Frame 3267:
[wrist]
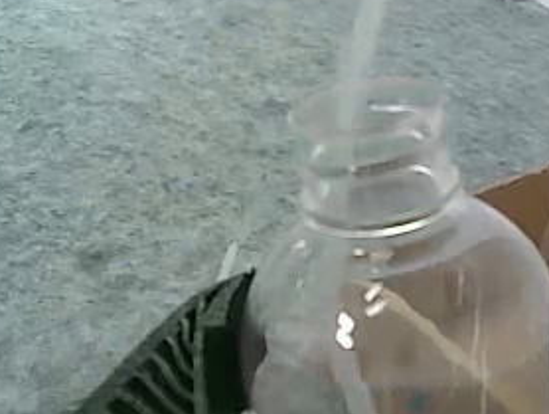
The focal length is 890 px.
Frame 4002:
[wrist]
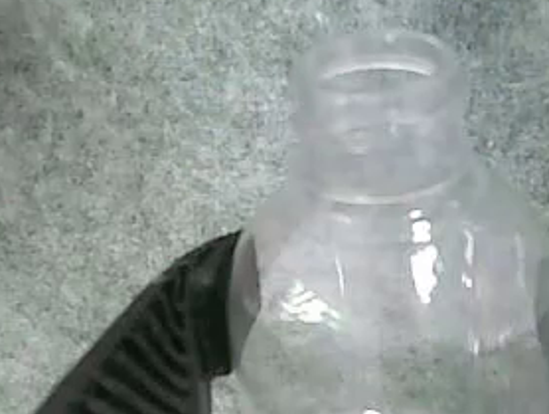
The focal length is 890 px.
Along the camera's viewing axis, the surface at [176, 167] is 19.7 cm out.
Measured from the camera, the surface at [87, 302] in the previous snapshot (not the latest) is 31.4 cm away.
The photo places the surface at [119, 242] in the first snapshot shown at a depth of 33.8 cm.
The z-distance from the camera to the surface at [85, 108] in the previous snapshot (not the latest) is 40.5 cm.
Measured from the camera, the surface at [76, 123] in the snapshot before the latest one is 39.4 cm away.
